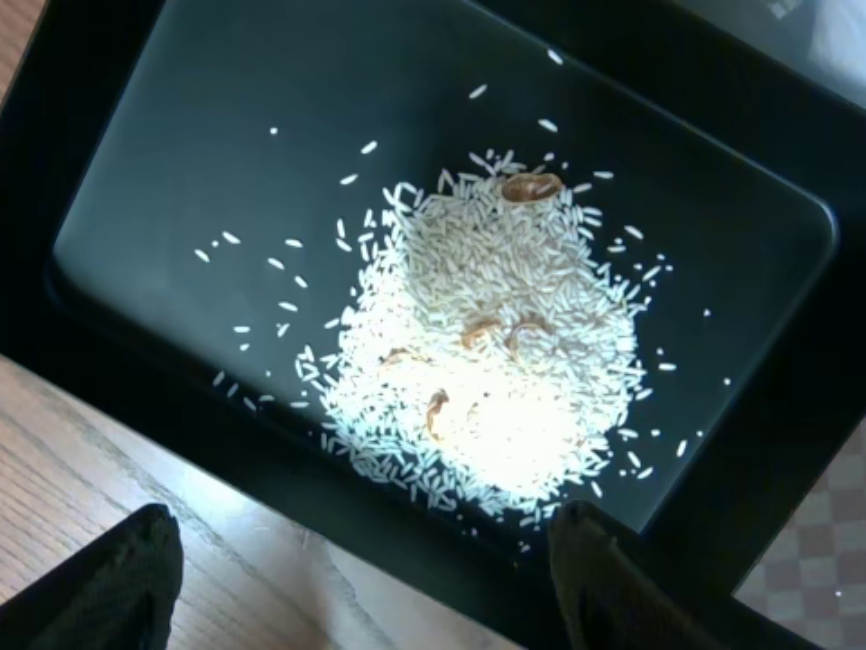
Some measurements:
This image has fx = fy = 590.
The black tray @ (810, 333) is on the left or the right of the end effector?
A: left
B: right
B
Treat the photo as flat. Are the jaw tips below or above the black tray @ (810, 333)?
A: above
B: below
B
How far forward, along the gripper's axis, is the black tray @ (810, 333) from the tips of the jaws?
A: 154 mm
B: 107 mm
B
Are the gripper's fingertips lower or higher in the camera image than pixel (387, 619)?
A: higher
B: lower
A
